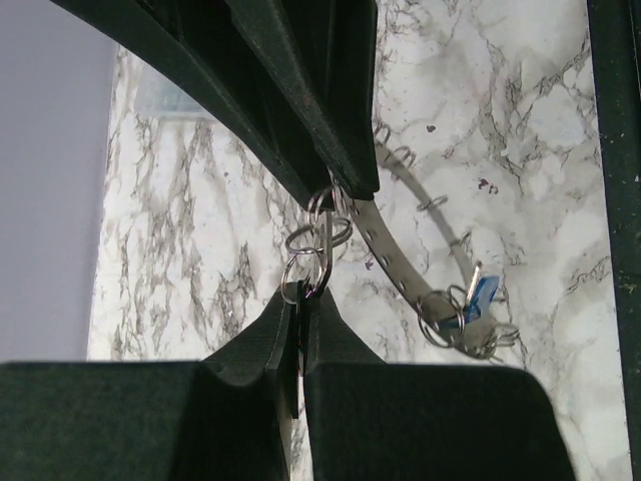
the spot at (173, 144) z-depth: 593mm
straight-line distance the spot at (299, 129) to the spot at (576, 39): 332mm
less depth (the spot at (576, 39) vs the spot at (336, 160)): the spot at (336, 160)
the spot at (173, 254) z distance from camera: 562mm
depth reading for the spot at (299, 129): 146mm
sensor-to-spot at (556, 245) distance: 329mm
